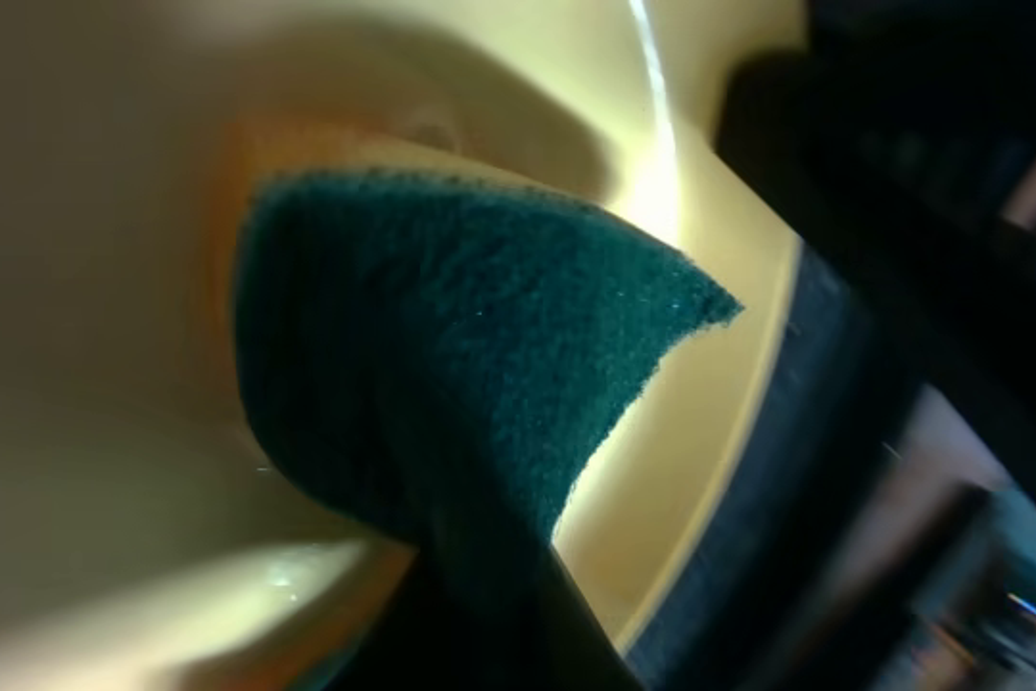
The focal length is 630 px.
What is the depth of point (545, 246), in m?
0.089
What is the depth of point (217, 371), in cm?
9.1
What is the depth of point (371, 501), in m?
0.093
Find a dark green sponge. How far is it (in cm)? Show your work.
Position in the image: (463, 309)
Endpoints: (309, 492), (544, 193)
Apparent size = √((544 - 309)² + (492 - 193)²) = 380 px
Real size ≈ 5.7 cm
Distance = focal length × real size / apparent size = 630 × 5.7 / 380 = 9.4 cm
